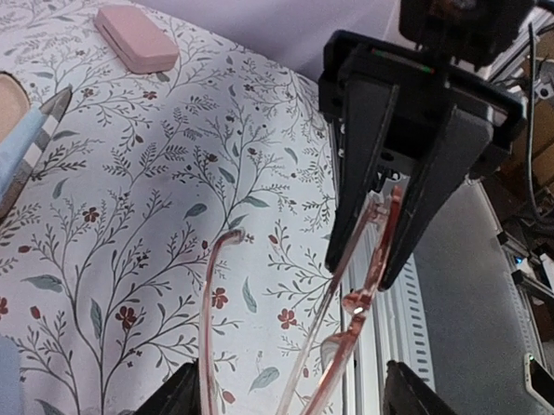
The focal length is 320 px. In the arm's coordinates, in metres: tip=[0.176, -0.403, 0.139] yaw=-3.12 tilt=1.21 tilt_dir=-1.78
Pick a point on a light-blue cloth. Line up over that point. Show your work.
Light-blue cloth: at (21, 134)
Where the gripper would land: (194, 405)
Offset right in the picture ≈ -0.204 m
Offset up in the picture ≈ 0.163 m
Picture right, in the arm's axes = (cos(yaw), sin(yaw)) = (cos(-3.12), sin(-3.12)) = (-1.000, -0.022)
Picture up, in the arm's axes = (-sin(yaw), cos(yaw)) = (0.022, -1.000)
Move = offset right × picture right + offset up × picture up = -0.204 × (-1.000, -0.022) + 0.163 × (0.022, -1.000) = (0.208, -0.159) m
Goal = tip + move = (0.176, -0.403) + (0.208, -0.159) = (0.384, -0.562) m
Length of the move = √(0.208² + (-0.159)²) = 0.262 m
Lined up already (within 0.02 m)? 0.262 ≥ 0.02, so no
